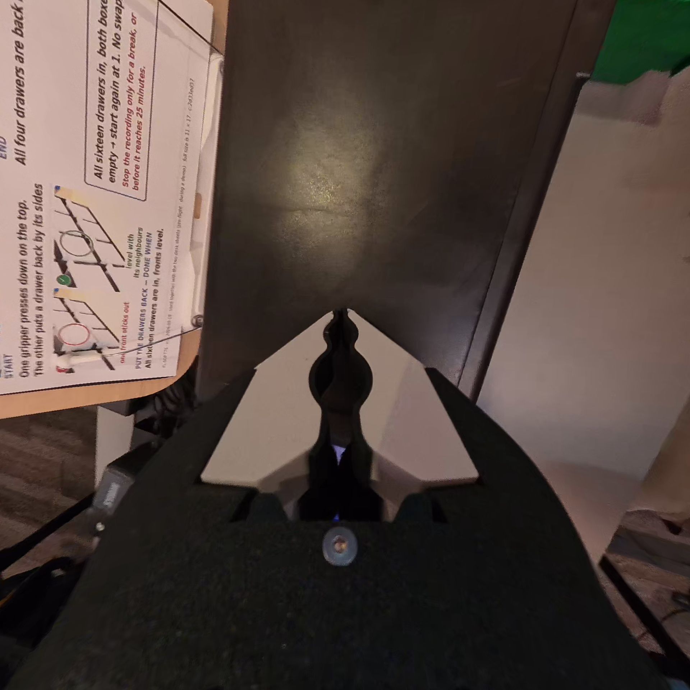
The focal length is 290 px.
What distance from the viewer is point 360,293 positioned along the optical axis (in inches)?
5.88

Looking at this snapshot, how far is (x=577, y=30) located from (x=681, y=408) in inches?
16.53

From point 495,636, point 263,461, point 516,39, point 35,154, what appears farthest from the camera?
point 35,154

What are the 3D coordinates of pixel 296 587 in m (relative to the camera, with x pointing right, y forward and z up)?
(-0.008, 0.045, -0.038)

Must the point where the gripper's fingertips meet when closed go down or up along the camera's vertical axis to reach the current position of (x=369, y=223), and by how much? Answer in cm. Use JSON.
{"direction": "up", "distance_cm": 4.5}

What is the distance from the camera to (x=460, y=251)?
138 millimetres

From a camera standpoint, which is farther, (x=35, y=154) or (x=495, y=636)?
(x=35, y=154)

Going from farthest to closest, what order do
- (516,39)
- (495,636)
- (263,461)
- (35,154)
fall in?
(35,154)
(516,39)
(263,461)
(495,636)

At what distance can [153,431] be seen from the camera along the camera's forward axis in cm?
42.2

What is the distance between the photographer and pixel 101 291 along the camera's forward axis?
8.31 inches

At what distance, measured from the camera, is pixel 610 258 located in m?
0.315

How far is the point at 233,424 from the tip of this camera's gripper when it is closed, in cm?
8.9

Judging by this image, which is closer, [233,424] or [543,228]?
[233,424]

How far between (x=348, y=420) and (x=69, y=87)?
0.254 m

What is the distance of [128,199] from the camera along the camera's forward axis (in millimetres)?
205

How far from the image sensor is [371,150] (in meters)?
0.135

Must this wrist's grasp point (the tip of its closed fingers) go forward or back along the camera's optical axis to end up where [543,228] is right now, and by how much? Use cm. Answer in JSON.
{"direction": "forward", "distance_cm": 16.6}

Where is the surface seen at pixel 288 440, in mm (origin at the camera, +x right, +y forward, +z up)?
(-14, 73, -24)

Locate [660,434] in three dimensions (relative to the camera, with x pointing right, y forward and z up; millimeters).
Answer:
(375, 345, -106)

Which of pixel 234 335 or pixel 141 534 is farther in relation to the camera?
pixel 234 335

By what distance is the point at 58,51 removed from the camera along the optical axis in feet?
0.536

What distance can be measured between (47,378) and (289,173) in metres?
0.222

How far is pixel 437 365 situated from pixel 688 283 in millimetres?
364

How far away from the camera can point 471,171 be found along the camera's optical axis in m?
0.131

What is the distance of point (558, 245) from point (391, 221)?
0.283 metres

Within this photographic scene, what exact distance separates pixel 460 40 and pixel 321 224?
94mm

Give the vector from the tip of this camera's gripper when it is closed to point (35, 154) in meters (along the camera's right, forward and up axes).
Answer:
(-0.181, 0.017, 0.097)
